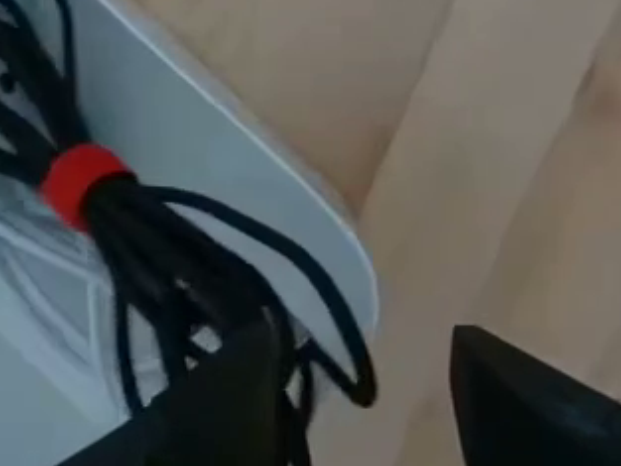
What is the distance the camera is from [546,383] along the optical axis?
81 millimetres

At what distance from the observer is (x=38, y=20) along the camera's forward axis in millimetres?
220

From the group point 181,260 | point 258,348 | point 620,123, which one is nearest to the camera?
point 258,348

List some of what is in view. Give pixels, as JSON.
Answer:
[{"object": "red tie", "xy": [76, 187]}]

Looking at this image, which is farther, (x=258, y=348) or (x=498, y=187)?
(x=498, y=187)

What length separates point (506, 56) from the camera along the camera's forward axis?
0.693 ft

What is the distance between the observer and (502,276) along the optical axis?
0.223 m

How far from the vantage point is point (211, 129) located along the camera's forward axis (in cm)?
22.0

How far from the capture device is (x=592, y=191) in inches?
8.47

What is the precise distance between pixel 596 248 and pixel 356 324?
0.099 metres

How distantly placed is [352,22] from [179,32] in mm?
59

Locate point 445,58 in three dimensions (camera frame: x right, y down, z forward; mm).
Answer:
(45, -58, 214)

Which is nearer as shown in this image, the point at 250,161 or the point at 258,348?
the point at 258,348

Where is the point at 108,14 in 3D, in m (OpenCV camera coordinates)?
(-0.069, -0.074, 0.219)

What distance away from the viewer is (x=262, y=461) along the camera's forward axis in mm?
89

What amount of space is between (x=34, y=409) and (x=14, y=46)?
12.0cm

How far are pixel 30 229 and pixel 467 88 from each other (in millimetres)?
149

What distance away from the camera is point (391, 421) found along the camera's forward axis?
23.2 cm
